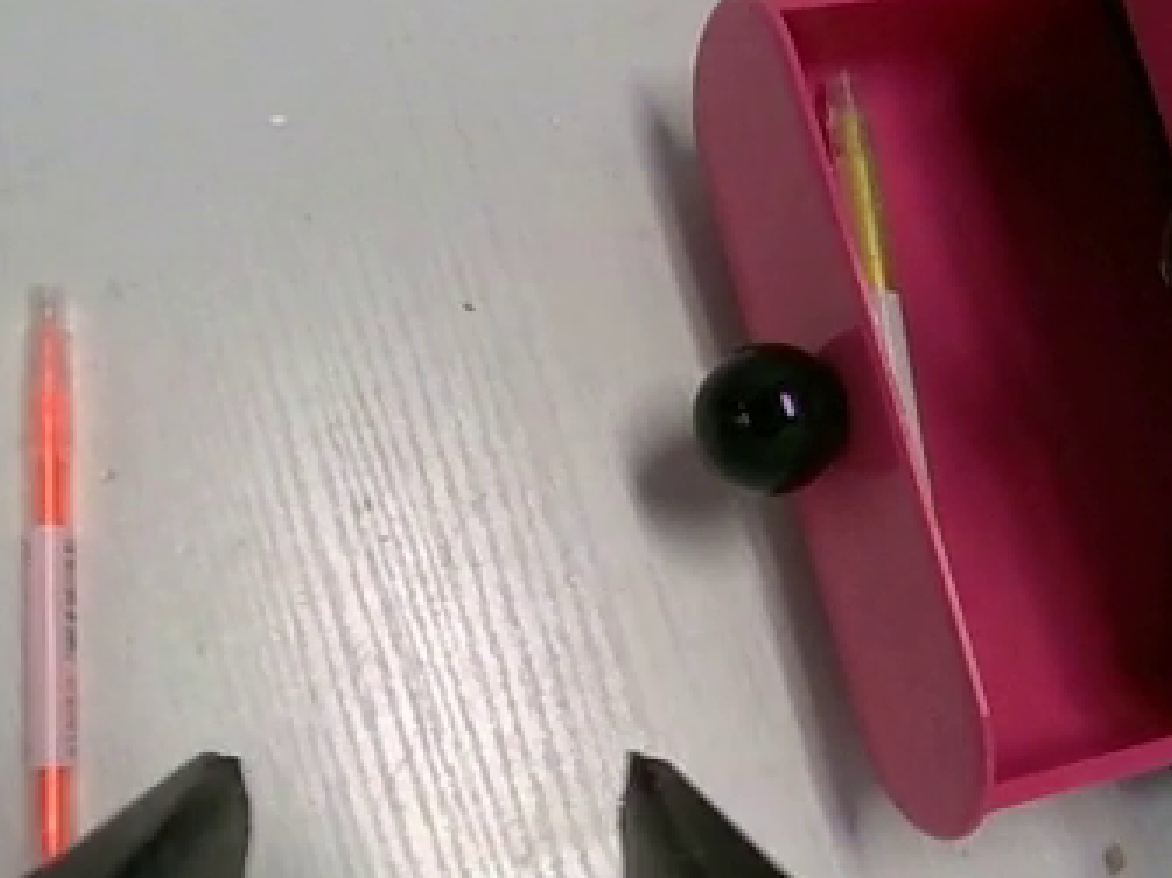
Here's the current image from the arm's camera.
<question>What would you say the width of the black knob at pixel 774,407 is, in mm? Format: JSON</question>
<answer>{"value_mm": 30}</answer>
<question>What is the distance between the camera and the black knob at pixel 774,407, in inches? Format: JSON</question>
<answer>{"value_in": 10.5}</answer>
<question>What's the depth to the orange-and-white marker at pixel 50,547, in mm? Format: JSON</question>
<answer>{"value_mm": 278}</answer>
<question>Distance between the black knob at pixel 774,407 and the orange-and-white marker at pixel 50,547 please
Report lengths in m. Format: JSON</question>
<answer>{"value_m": 0.148}</answer>
